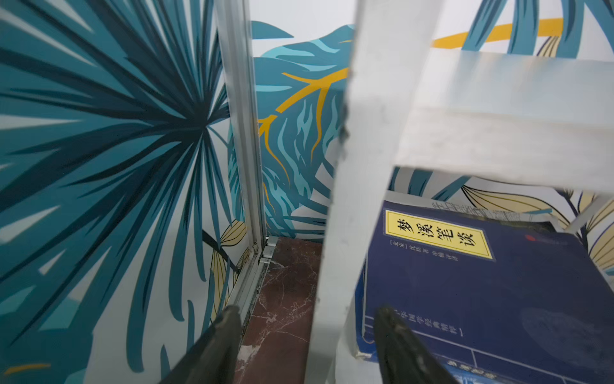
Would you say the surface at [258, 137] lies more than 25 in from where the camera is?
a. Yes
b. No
b
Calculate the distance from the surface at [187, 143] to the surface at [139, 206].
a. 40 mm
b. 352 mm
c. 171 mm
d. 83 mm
d
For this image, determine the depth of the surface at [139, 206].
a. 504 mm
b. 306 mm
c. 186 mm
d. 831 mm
c
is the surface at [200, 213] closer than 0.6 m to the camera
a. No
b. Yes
b
